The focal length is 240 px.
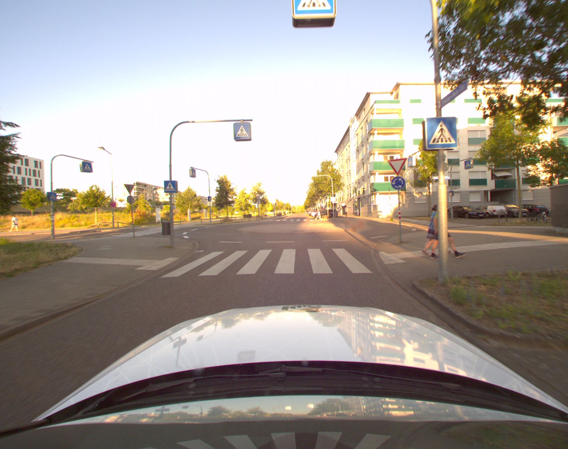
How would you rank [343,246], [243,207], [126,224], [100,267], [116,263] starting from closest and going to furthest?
1. [100,267]
2. [116,263]
3. [343,246]
4. [126,224]
5. [243,207]

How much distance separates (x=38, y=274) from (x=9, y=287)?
4.00 ft

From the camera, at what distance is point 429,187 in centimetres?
2665

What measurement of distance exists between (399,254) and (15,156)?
14673mm

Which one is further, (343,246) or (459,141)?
(343,246)

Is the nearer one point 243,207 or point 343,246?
point 343,246

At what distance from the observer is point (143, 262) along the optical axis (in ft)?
28.6

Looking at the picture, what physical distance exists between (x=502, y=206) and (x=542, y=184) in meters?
7.21

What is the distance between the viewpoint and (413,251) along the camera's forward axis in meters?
8.43

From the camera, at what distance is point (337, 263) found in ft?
24.1

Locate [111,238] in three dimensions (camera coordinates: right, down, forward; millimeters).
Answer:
(-12824, 955, 19151)

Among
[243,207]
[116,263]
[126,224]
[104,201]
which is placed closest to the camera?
[116,263]

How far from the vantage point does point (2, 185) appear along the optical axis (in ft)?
32.6

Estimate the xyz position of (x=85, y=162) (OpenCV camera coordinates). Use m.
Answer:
(-16.06, -5.01, 20.61)

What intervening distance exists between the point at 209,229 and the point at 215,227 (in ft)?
6.45

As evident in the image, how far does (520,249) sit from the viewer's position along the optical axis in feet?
22.6

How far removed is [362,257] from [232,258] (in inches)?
176

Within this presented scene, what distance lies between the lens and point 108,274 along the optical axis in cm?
711

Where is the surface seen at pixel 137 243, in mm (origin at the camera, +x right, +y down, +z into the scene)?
(-7998, 1022, 14011)

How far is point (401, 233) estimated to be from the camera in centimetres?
1535

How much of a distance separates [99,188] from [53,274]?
31442 mm

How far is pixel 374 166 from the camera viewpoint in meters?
31.4

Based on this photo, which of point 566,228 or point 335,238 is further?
point 335,238
